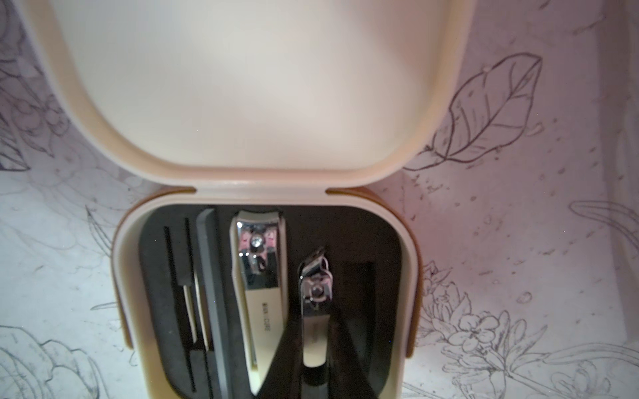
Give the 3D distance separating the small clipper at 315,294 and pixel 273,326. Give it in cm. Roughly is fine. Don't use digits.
two centimetres
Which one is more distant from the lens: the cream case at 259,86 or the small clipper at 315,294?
the small clipper
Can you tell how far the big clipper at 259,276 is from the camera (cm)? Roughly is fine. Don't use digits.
eight centimetres
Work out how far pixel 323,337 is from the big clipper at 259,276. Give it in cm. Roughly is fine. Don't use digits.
four centimetres
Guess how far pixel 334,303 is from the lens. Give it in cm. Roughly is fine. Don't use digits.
nine centimetres
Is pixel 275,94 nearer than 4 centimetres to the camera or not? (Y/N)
N
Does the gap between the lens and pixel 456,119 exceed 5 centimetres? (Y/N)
Y
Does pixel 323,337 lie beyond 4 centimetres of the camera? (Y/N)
Y
